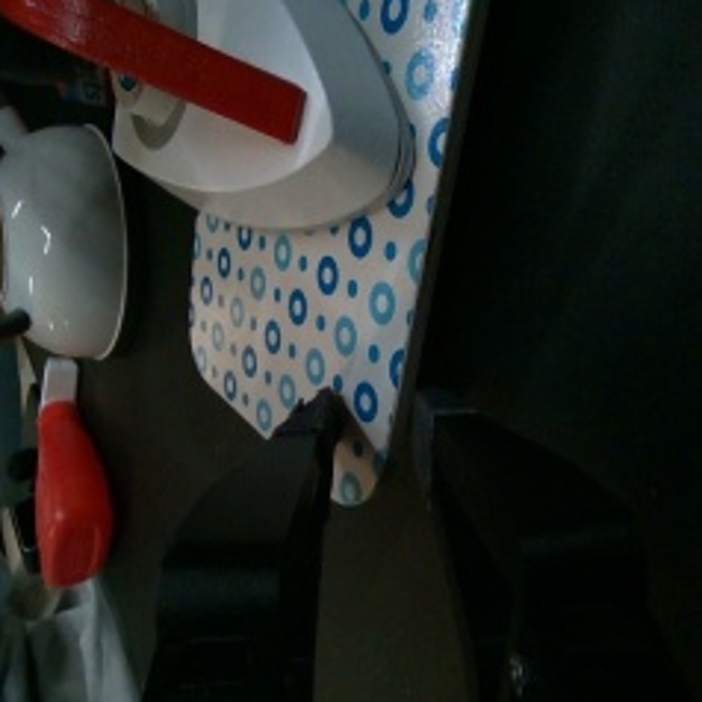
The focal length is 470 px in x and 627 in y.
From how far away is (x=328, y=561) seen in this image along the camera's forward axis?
20.5cm

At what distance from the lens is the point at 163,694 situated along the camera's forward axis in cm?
6.6

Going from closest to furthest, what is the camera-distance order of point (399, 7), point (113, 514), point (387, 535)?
1. point (399, 7)
2. point (387, 535)
3. point (113, 514)

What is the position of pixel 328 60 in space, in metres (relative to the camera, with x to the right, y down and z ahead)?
(-0.005, -0.054, 0.114)

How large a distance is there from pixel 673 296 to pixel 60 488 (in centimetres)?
37.9

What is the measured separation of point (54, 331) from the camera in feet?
0.98

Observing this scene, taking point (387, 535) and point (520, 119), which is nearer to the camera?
point (520, 119)

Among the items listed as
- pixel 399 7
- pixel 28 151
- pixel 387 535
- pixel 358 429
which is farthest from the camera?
pixel 28 151

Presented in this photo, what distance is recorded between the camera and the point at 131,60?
4.05 inches

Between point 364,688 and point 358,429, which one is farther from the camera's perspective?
point 364,688

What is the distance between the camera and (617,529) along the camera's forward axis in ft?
0.24

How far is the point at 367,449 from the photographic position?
14.0 cm

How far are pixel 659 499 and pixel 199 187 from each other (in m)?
0.15

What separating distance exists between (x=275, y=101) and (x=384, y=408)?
0.07 meters

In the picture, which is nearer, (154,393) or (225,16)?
(225,16)

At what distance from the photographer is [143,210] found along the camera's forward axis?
1.003 feet

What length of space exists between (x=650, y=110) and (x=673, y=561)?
87 millimetres

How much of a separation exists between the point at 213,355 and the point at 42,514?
23.8 centimetres

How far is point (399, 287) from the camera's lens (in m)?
0.13

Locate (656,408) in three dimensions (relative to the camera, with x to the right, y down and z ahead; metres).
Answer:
(0.079, 0.011, 0.119)

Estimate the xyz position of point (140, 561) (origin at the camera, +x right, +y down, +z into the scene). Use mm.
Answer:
(-157, 117, 343)

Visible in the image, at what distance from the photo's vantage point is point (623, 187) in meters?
0.12

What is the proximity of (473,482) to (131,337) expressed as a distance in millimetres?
296
